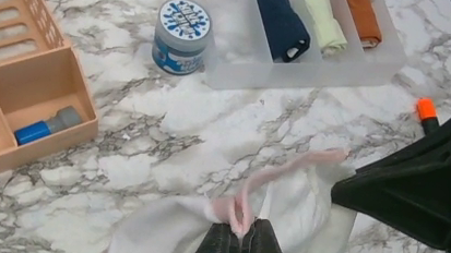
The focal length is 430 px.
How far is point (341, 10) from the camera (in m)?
0.633
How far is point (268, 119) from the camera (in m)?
0.572
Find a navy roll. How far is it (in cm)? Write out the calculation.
Location: (281, 20)
Edges: (263, 27), (299, 16)
Span in the image = sqrt((299 - 263)**2 + (27 - 16)**2) = 38 px
Real span ~ 5.1 cm
Depth = focal length * real span / span in the image = 430 * 5.1 / 38 = 57.7 cm
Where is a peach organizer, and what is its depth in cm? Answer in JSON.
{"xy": [21, 87], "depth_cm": 43.3}
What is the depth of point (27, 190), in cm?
44.2
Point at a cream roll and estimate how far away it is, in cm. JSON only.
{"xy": [322, 16], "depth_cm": 61.1}
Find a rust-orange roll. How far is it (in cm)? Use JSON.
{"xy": [359, 8], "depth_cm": 63.3}
